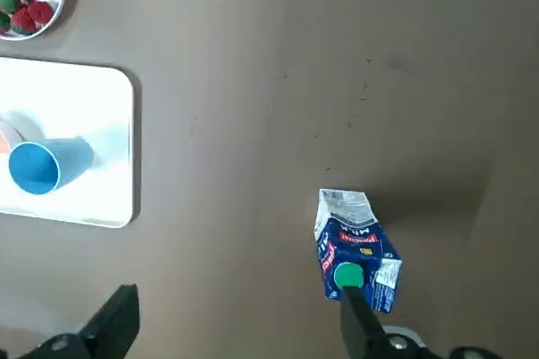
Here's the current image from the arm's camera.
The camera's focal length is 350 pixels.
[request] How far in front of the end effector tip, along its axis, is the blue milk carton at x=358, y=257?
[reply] 214 mm along the approach axis.
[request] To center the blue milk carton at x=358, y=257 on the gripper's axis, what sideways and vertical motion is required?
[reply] Shift 114 mm to the right and 66 mm down.
